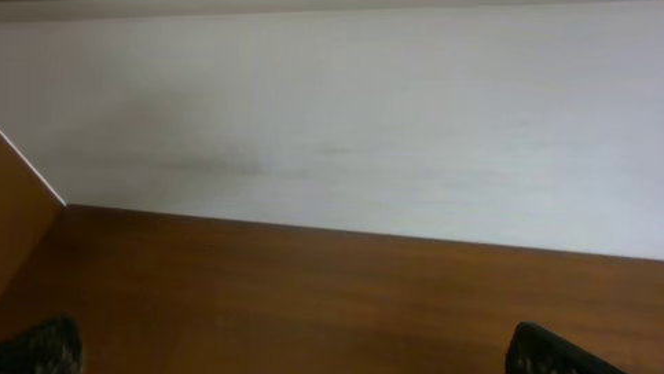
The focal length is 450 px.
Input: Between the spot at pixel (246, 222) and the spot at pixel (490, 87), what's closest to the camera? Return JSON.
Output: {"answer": "spot at pixel (490, 87)"}
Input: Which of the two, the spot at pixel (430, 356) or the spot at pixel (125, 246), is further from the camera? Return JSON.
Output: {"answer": "spot at pixel (125, 246)"}
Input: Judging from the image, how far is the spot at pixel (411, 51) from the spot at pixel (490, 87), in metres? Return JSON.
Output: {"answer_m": 0.09}
